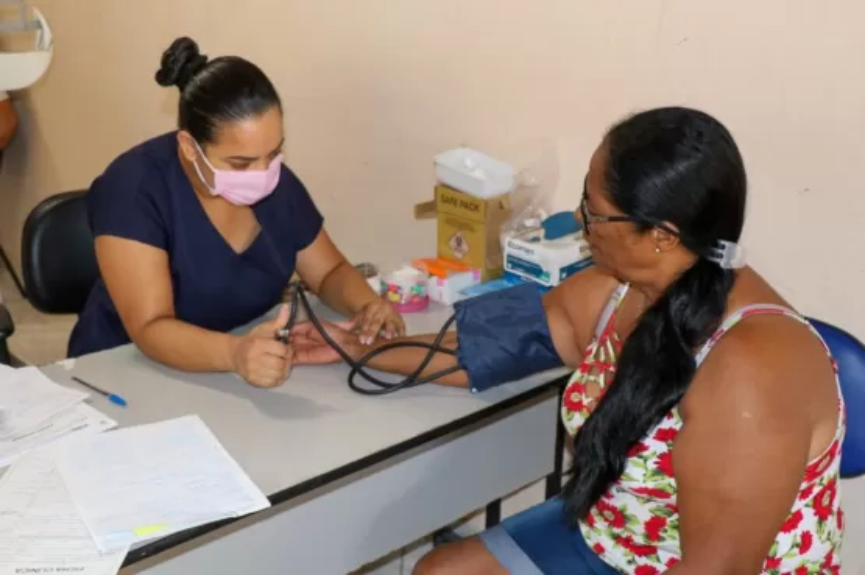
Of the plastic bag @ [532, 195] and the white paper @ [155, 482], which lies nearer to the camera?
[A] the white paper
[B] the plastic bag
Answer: A
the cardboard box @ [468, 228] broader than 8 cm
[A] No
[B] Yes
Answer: B
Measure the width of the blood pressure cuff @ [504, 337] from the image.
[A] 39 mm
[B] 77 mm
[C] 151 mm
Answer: C
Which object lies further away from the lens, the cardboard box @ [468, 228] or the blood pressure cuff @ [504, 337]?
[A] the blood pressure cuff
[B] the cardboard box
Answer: B
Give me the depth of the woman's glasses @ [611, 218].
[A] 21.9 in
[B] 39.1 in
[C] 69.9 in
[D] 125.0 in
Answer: C
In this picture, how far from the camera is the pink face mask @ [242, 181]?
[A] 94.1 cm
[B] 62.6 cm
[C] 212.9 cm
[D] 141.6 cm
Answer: C
